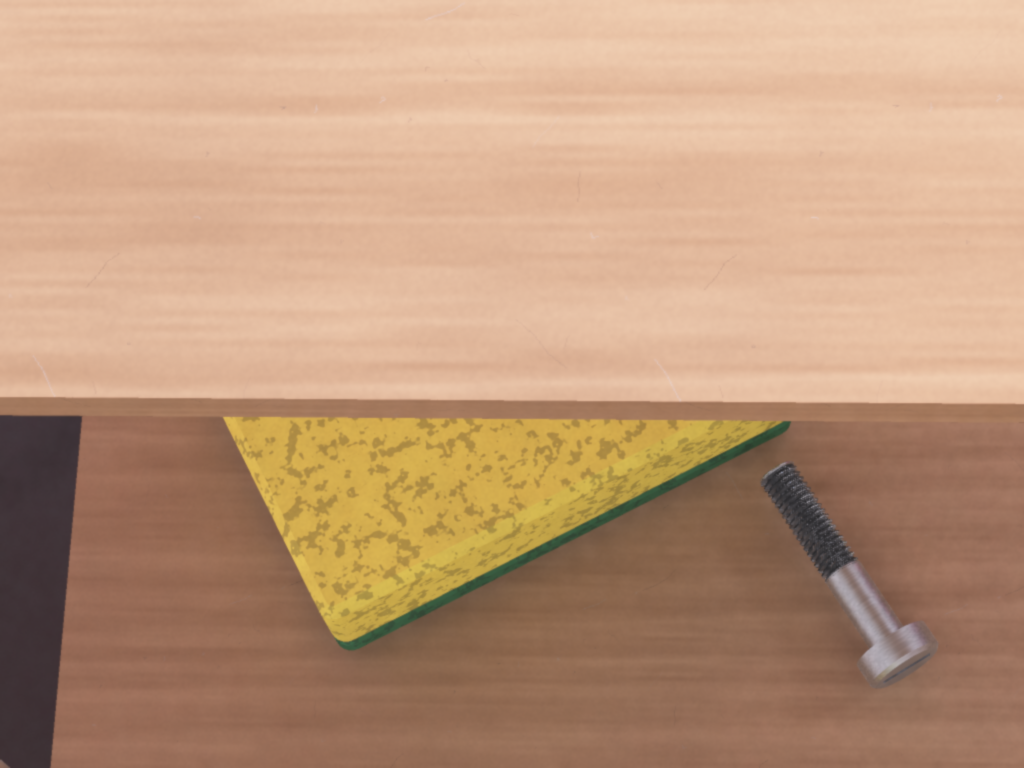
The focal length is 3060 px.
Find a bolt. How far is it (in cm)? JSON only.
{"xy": [850, 583], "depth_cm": 58.0}
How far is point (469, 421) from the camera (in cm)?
58.2
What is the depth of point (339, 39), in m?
0.35
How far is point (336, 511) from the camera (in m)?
0.58
